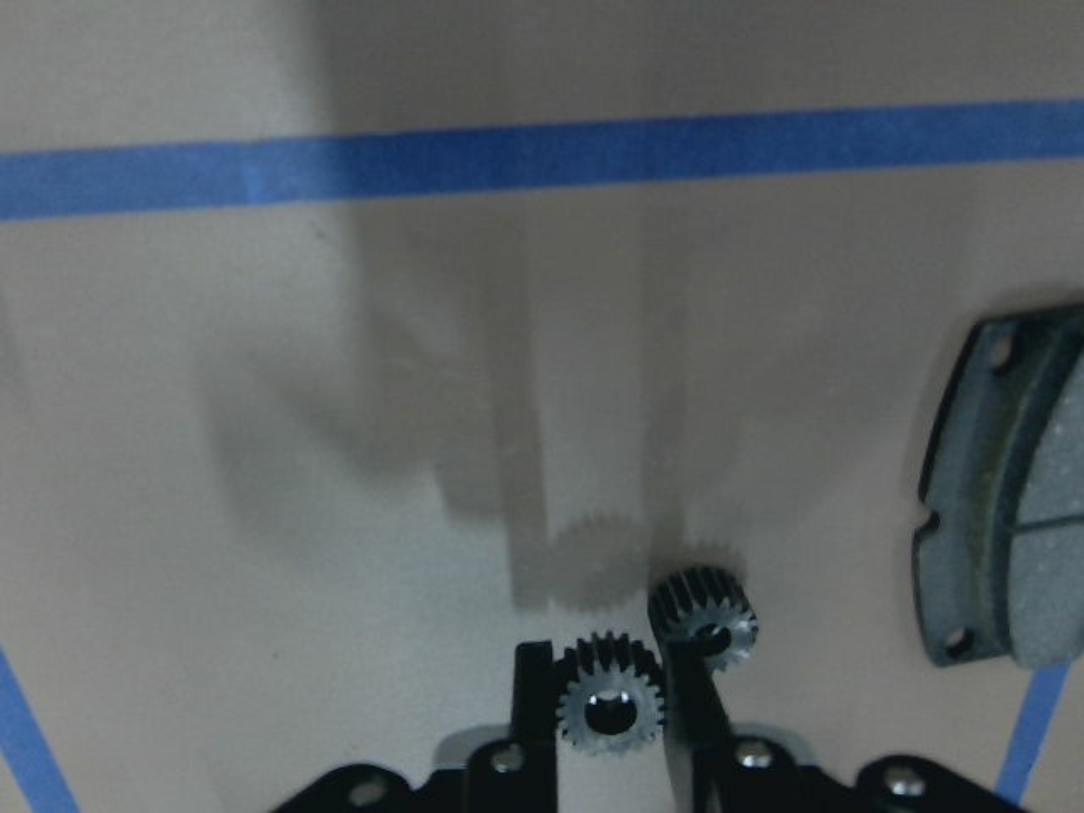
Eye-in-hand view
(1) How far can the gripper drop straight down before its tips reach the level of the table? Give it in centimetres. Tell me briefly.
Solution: The tips are 1.7 centimeters up.
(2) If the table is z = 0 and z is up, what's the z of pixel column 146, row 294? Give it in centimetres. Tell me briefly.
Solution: Its height is 0.0 centimeters.
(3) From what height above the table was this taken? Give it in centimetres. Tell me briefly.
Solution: It's 13.2 centimeters up.
